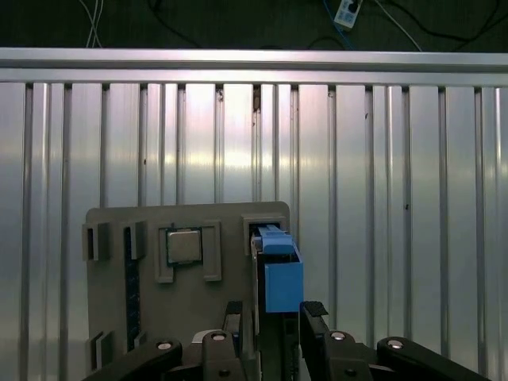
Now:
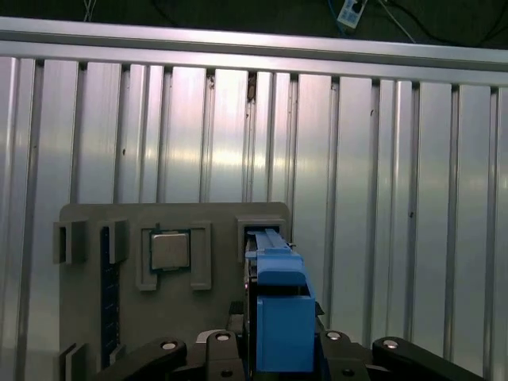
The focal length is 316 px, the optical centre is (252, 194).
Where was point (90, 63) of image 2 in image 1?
[112, 84]
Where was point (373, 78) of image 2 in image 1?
[366, 84]
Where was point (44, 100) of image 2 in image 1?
[73, 119]
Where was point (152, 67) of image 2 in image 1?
[166, 84]
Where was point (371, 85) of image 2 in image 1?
[364, 91]
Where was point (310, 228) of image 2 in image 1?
[315, 222]
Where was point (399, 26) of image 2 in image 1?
[395, 23]
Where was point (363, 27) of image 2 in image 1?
[359, 26]
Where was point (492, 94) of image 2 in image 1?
[476, 93]
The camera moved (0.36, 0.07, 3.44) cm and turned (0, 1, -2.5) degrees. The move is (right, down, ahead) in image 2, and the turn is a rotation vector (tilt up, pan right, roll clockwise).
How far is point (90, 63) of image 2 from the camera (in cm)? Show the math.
Same point in image 1: (112, 84)
Lens distortion: small
With the camera's turn undone = (112, 84) rotated by (0, -1, 2.5) degrees = (110, 77)
Disparity in x = 110 - 90 = 20 px
Pixels from centre = 110 - 252 = -142 px
Depth = (focal length * move right - pixels from centre * move ahead) / disparity = (316 * 0.36 - (-142) * 3.44) / 20 = (113.76 - (-488.48)) / 20 = 602.24 / 20 = 30.1 cm
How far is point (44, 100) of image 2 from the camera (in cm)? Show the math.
Same point in image 1: (73, 119)
Lens distortion: small
With the camera's turn undone = (73, 119) rotated by (0, -1, 2.5) degrees = (69, 110)
Disparity in x = 69 - 44 = 25 px
Pixels from centre = 69 - 252 = -183 px
Depth = (focal length * move right - pixels from centre * move ahead) / disparity = (316 * 0.36 - (-183) * 3.44) / 25 = (113.76 - (-629.52)) / 25 = 743.28 / 25 = 29.7 cm
